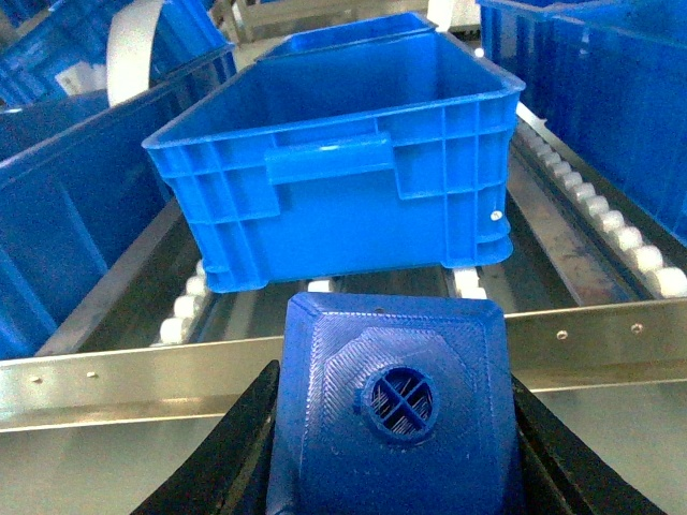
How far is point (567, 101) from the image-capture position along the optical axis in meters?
0.616

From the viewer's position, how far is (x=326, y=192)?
374 mm

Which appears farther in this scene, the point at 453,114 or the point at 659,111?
the point at 659,111

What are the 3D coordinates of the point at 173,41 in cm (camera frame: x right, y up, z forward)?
(-33.6, 42.8, 80.8)

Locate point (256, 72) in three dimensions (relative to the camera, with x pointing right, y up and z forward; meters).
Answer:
(-0.155, 0.316, 0.692)

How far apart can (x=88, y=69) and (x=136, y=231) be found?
0.378 metres

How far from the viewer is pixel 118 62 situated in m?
0.667

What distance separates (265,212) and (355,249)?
0.090 metres

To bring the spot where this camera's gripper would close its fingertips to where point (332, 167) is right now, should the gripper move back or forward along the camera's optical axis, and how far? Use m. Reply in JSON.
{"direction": "forward", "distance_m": 0.243}

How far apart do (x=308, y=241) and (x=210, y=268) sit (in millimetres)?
105

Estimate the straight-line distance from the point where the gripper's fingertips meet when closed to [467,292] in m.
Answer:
0.320

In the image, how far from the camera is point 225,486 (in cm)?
6.4

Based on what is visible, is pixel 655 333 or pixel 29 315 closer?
pixel 655 333

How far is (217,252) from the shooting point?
1.383 ft

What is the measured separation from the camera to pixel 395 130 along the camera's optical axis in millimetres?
339

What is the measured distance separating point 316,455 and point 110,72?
0.792 m

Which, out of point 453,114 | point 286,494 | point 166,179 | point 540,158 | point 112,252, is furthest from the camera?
point 540,158

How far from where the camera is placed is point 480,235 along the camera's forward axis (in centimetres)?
40.0

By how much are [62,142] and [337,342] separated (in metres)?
0.505

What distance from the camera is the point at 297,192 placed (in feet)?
1.231

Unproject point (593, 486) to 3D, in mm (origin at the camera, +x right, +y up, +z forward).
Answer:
(36, -32, 64)

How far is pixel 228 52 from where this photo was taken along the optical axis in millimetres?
1007

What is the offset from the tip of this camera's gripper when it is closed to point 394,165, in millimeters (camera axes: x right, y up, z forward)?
(24, 104, 241)

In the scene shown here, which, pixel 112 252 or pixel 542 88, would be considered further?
pixel 542 88

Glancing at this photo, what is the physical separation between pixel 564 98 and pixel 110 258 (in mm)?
651

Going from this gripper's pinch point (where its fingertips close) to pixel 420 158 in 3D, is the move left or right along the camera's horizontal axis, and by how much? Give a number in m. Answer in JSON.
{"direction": "right", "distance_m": 0.046}

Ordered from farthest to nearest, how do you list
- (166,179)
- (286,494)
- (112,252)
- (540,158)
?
1. (540,158)
2. (112,252)
3. (166,179)
4. (286,494)
